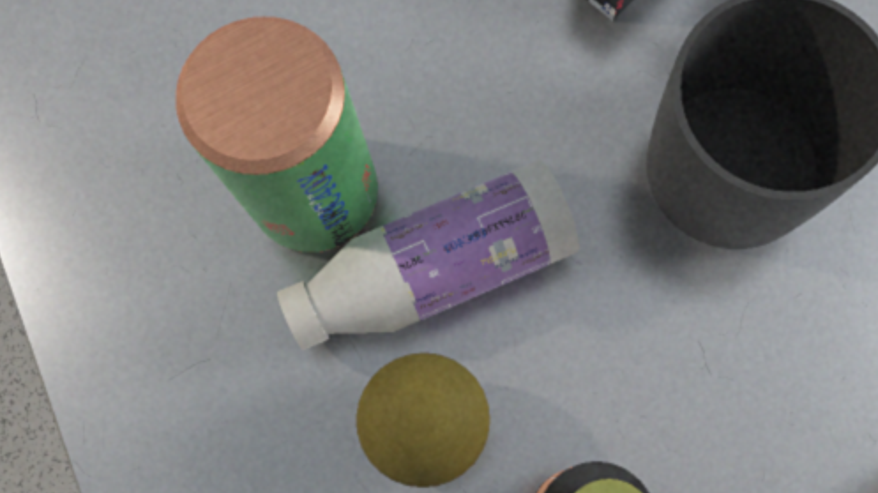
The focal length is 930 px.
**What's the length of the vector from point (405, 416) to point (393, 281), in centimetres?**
6.3

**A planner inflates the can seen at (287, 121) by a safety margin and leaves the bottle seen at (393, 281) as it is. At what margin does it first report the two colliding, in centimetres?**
0.8

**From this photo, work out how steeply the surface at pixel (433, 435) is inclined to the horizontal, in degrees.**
22

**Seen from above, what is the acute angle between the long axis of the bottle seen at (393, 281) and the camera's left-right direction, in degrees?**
23

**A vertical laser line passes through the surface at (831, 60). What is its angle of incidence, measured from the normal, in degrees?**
88

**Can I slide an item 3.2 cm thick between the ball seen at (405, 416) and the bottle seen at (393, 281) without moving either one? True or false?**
false

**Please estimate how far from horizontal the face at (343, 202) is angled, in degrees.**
90

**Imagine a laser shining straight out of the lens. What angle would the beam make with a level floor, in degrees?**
74

